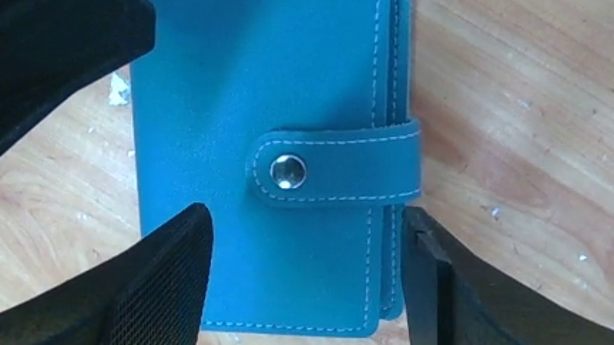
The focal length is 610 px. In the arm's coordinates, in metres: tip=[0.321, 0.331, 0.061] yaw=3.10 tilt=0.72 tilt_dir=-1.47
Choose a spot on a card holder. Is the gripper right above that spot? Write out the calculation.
Card holder: pixel (275, 124)
Spot straight below the gripper: (315, 205)
Offset right in the picture ≈ -0.012 m
Offset up in the picture ≈ 0.022 m
Picture right, in the arm's axes = (cos(yaw), sin(yaw)) = (cos(3.10), sin(3.10)) = (-0.999, 0.042)
Picture up, in the arm's axes = (-sin(yaw), cos(yaw)) = (-0.042, -0.999)
Move = offset right × picture right + offset up × picture up = -0.012 × (-0.999, 0.042) + 0.022 × (-0.042, -0.999) = (0.011, -0.022) m
New position = tip + move = (0.321, 0.331) + (0.011, -0.022) = (0.332, 0.309) m
Length of the move = √(0.011² + (-0.022)²) = 0.025 m
Lined up (within 0.02 m)? 0.025 ≥ 0.02, so no
